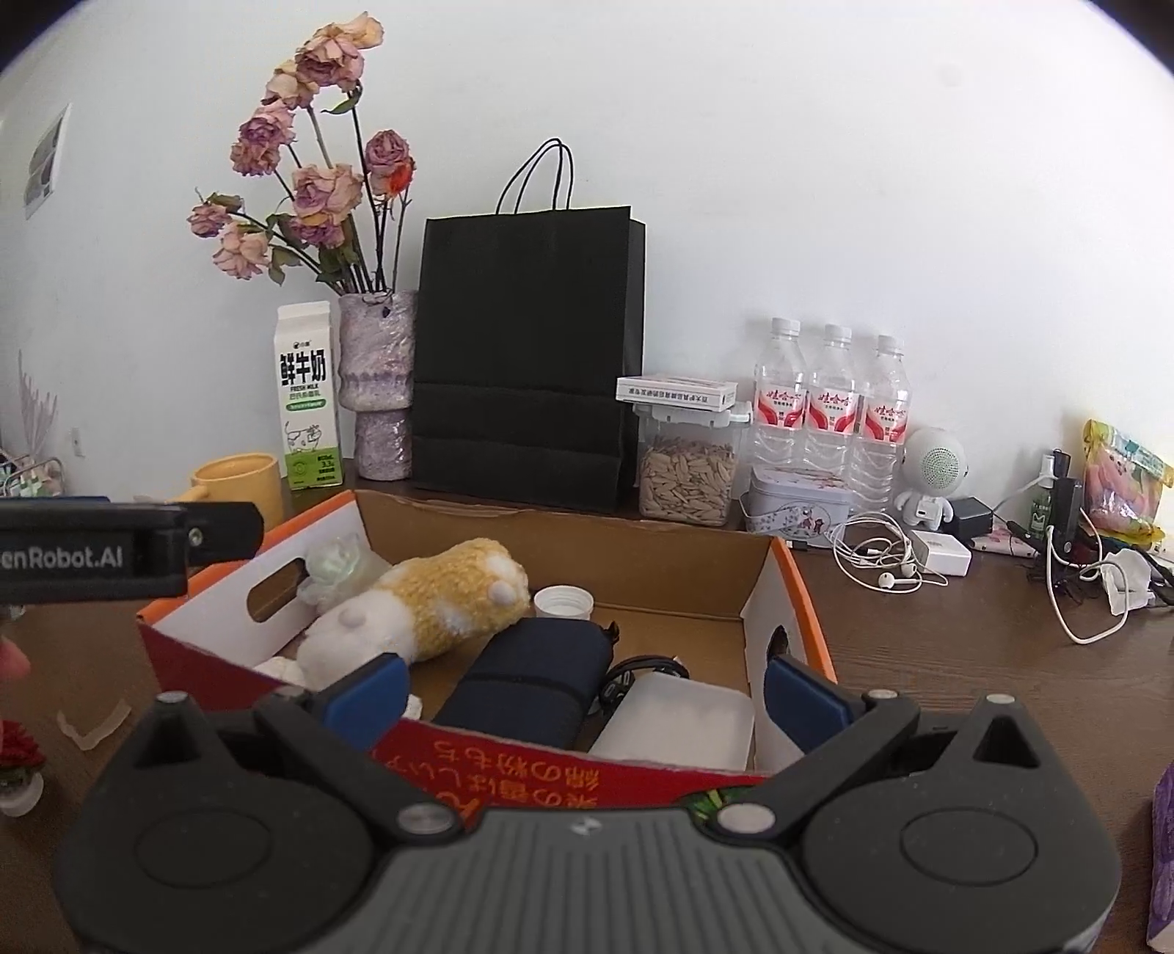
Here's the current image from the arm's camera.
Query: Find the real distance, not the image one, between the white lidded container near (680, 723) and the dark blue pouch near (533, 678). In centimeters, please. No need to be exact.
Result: about 7 centimeters
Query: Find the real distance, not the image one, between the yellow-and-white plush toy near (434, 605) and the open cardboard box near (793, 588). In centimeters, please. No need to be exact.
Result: about 20 centimeters
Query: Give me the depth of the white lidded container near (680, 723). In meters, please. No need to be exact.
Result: about 0.23 meters
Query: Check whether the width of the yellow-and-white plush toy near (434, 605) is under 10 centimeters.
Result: yes
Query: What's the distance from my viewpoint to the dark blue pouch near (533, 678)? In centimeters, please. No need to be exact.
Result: about 26 centimeters
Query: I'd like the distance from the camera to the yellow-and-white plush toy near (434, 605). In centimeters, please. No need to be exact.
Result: about 28 centimeters
